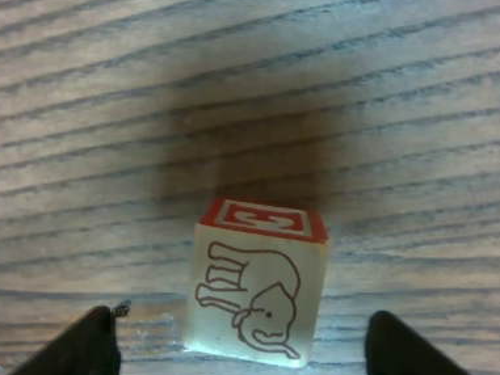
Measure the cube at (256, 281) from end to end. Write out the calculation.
Physical size ≈ 3.7 cm
Edges: (245, 358), (267, 207)
Apparent size = √((267 − 245)² + (358 − 207)²) = 153 px
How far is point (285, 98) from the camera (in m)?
0.115
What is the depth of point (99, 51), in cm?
11.6
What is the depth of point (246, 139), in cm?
11.8
